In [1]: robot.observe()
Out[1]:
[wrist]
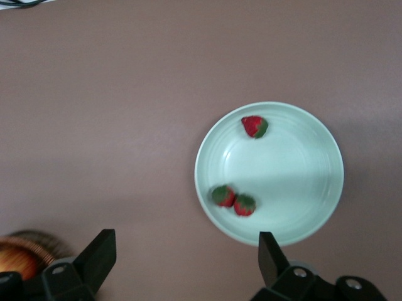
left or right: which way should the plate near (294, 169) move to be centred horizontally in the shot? left
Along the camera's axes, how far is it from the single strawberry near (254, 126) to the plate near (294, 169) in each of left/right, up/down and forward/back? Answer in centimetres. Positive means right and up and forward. 6.2, -5.9, 2.0
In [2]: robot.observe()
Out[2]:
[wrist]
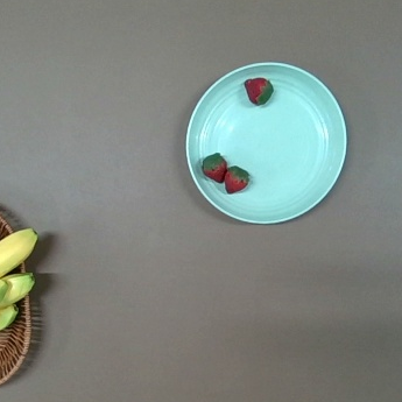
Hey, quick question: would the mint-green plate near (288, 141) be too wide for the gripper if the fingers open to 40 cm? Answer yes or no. No
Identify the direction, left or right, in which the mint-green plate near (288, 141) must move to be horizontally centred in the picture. left
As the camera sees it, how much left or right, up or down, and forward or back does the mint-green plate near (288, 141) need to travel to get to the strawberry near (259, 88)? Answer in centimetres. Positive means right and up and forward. -4.4, 5.6, -2.9
